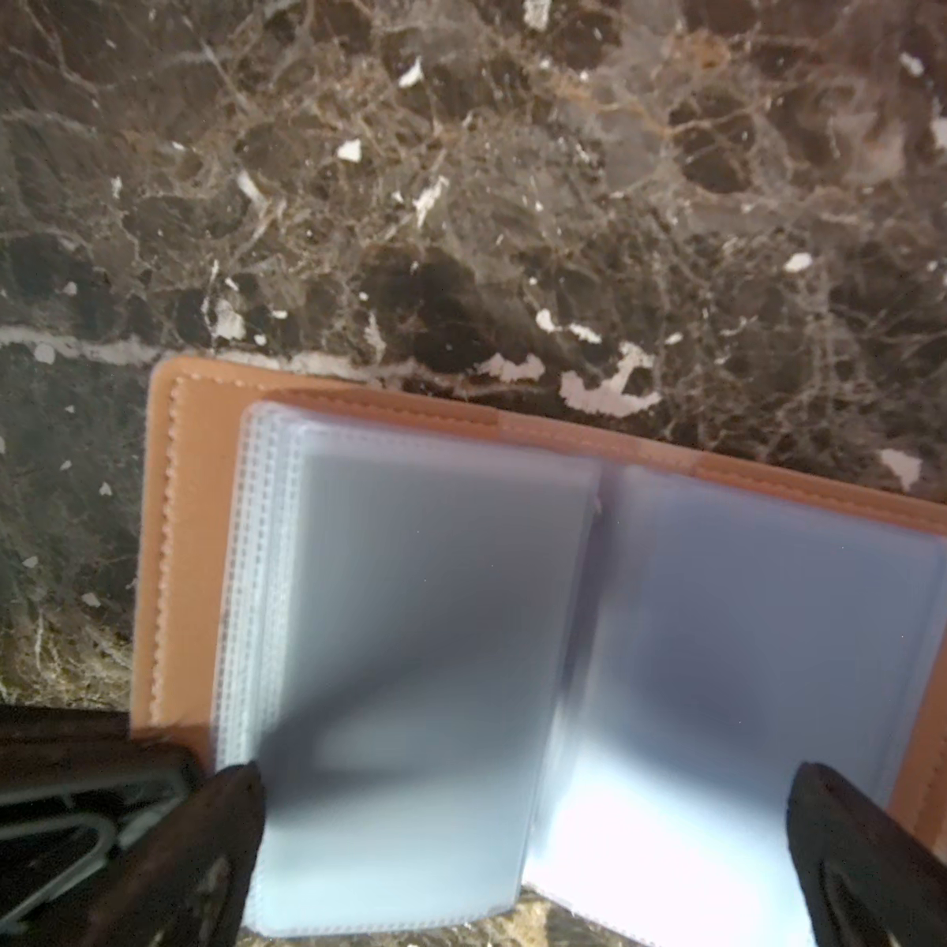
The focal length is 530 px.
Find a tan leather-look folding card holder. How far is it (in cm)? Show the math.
Pixel: (524, 639)
Edges: (519, 888), (599, 430)
Apparent span = √((599 - 519)² + (888 - 430)²) = 465 px
Actual span ≈ 9.6 cm
Depth = focal length · actual span / apparent span = 530 · 9.6 / 465 = 10.9 cm
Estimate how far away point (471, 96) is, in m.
0.114
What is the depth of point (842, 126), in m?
0.097
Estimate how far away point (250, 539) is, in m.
0.088
